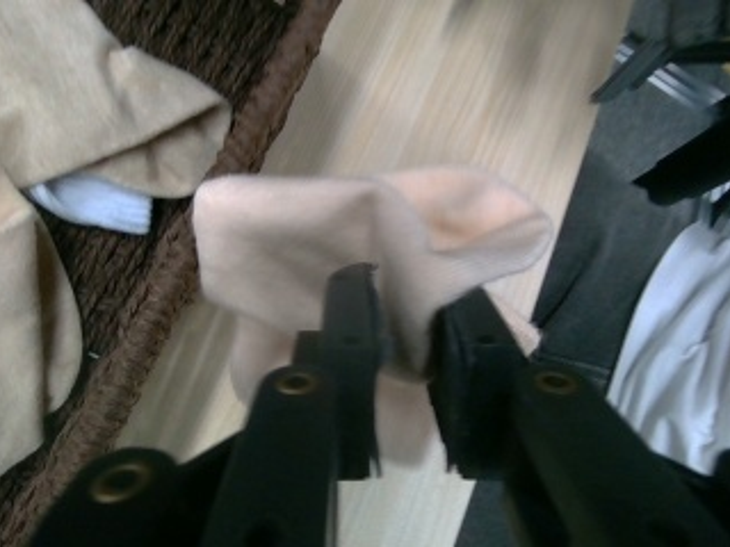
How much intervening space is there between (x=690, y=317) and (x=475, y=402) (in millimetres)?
351

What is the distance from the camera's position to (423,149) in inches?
10.77

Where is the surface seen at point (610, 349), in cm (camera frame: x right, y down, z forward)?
(18.3, 5.7, 37.2)

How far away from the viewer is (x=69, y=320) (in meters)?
0.195

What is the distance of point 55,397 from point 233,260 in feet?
0.398

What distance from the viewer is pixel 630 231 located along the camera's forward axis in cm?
38.4

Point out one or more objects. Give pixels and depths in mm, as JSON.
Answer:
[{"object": "pale pink sock", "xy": [370, 240], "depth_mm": 115}]

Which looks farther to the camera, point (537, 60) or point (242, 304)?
point (537, 60)

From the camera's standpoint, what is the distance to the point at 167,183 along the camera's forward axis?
20.7 cm

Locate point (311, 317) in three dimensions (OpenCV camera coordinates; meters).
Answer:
(-0.015, 0.012, 0.136)

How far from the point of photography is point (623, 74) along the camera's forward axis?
0.252 metres

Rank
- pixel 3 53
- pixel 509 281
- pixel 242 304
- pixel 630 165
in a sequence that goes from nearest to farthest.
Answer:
1. pixel 242 304
2. pixel 3 53
3. pixel 509 281
4. pixel 630 165

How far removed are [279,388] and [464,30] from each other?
0.283 metres

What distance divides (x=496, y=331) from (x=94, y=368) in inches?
7.16

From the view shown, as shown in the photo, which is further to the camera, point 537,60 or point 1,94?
point 537,60

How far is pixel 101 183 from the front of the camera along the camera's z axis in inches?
7.91

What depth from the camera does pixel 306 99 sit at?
254 millimetres

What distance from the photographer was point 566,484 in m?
0.054
